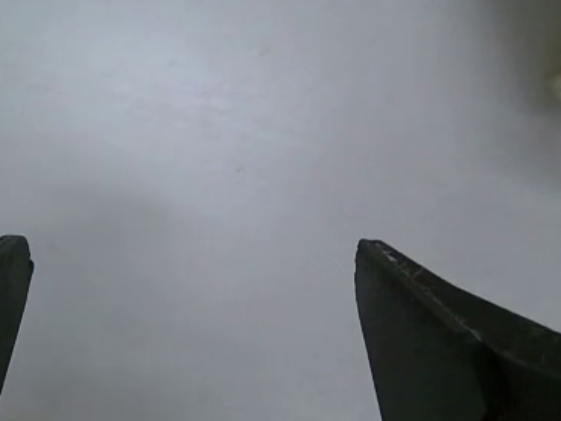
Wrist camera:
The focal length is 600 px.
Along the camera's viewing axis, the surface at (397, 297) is 0.119 meters out.
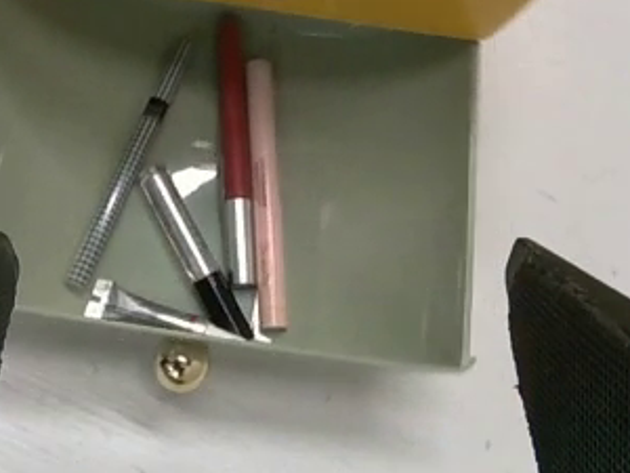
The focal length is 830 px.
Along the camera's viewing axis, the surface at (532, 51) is 0.485 meters out.
